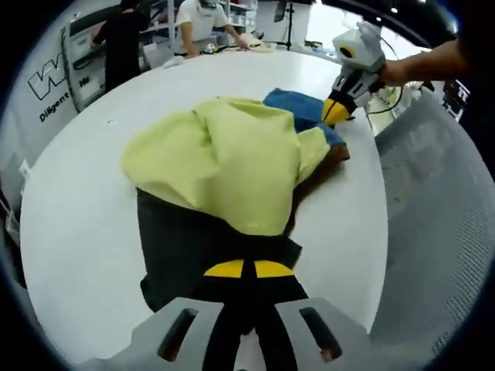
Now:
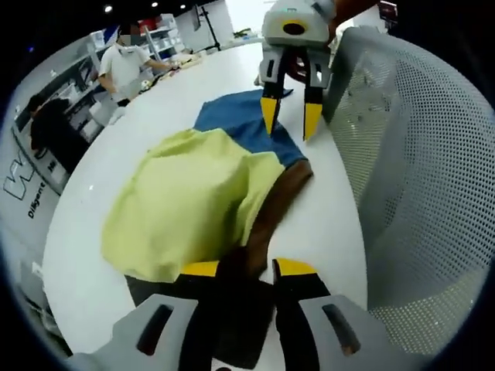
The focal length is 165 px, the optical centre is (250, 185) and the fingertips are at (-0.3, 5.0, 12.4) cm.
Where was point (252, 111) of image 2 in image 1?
[314, 113]
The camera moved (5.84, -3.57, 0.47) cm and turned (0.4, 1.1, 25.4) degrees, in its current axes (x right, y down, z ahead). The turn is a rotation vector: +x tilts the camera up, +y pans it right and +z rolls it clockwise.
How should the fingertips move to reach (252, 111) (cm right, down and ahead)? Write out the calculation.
Match in image 1: (314, 113)
Lens distortion: too large to triangulate
Depth ≈ 26.4 cm
Right of the camera ≈ 0.3 cm
Down from the camera ≈ -12.7 cm
Offset = (right, down, depth) − fingertips = (0.3, -12.7, 26.4) − (-0.3, 5.0, 12.4) = (0.6, -17.7, 14.0) cm
Is that point where the fingertips would close? no
